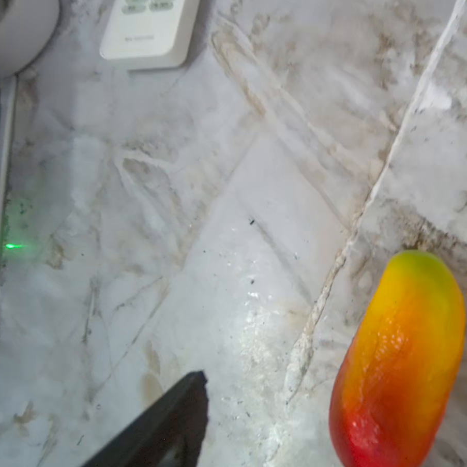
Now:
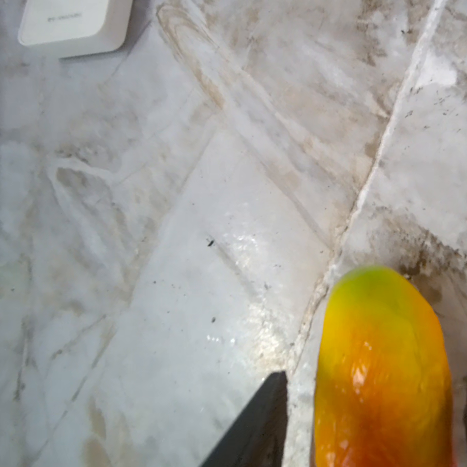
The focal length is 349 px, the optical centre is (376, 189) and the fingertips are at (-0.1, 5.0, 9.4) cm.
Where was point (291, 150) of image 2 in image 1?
[319, 152]
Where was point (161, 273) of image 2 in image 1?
[210, 245]
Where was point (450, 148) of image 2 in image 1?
[444, 156]
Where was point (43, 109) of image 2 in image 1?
[112, 110]
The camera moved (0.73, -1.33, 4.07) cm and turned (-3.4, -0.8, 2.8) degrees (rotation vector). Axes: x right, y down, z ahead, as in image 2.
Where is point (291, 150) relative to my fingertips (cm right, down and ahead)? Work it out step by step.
In image 1: (319, 152)
Lens distortion: small
Without the rotation = (319, 152) rotated by (3.4, 0.8, -2.8) degrees = (321, 134)
Parallax in x = 321 - 291 = 30 px
Pixels from centre = 321 - 376 = -55 px
Depth = (focal length × move right - pixels from centre × move ahead) / parallax = (349 × 0.73 - (-55) × 4.07) / 30 = (254.77 - (-223.85)) / 30 = 478.62 / 30 = 16.0 cm
Right of the camera ≈ -3.9 cm
Down from the camera ≈ -1.6 cm
Offset = (right, down, depth) - fingertips = (-3.9, -1.6, 16.0) - (-0.1, 5.0, 9.4) = (-3.8, -6.6, 6.6) cm
Is that point where the fingertips would close? no
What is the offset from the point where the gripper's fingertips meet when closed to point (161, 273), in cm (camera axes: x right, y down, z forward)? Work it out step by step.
In image 1: (210, 245)
Lens distortion: small
Without the rotation = (210, 245) rotated by (3.4, 0.8, -2.8) degrees = (220, 231)
Parallax in x = 220 - 161 = 59 px
Pixels from centre = 220 - 376 = -156 px
Depth = (focal length × move right - pixels from centre × move ahead) / parallax = (349 × 0.73 - (-156) × 4.07) / 59 = (254.77 - (-634.92)) / 59 = 889.69 / 59 = 15.1 cm
Right of the camera ≈ -9.3 cm
Down from the camera ≈ 3.4 cm
Offset = (right, down, depth) - fingertips = (-9.3, 3.4, 15.1) - (-0.1, 5.0, 9.4) = (-9.2, -1.6, 5.7) cm
Is that point where the fingertips would close? no
